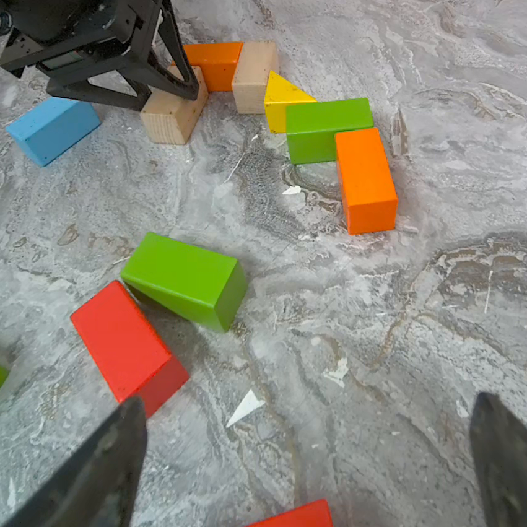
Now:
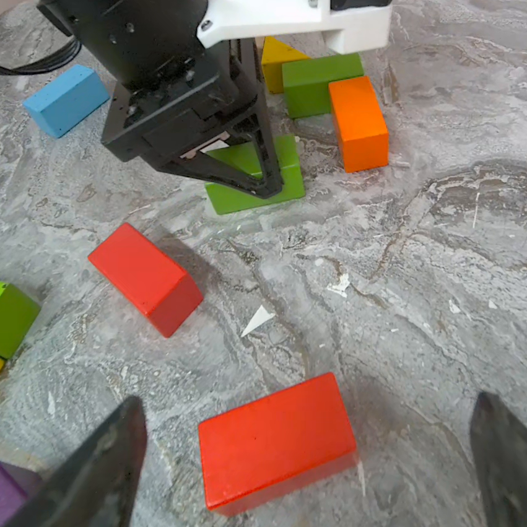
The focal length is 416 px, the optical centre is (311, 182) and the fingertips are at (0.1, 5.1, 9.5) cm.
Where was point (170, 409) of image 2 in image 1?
[143, 512]
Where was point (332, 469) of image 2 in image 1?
out of view
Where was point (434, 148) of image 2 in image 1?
[445, 212]
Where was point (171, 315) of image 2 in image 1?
[151, 393]
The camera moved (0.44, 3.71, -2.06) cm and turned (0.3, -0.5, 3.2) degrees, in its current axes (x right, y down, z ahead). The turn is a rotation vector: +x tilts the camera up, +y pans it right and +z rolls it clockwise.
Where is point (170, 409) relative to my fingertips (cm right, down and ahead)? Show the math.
In image 1: (143, 512)
Lens distortion: small
Without the rotation = (143, 512) rotated by (-0.3, 0.5, -3.2) degrees = (165, 523)
Parallax in y = 523 - 409 = 114 px
Pixels from centre = 523 - 182 = 341 px
Depth = (focal length * move down - pixels from centre * move ahead) / parallax = (416 * 3.71 - 341 * (-2.06)) / 114 = (1543.36 - (-702.46)) / 114 = 2245.82 / 114 = 19.7 cm
Right of the camera ≈ -6.6 cm
Down from the camera ≈ 10.1 cm
From the fingertips = (right, down, depth) - fingertips = (-6.6, 10.1, 19.7) - (0.1, 5.1, 9.5) = (-6.7, 5.0, 10.2) cm
If I closed now, would that point be between the fingertips? no
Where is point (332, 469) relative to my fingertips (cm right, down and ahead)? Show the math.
In image 1: out of view, so can't triangulate
Depth by eye ≈ 16.9 cm
Right of the camera ≈ 0.9 cm
Down from the camera ≈ 10.9 cm
From the fingertips = (right, down, depth) - fingertips = (0.9, 10.9, 16.9) - (0.1, 5.1, 9.5) = (0.8, 5.8, 7.4) cm
If I closed now, would that point be between the fingertips? no
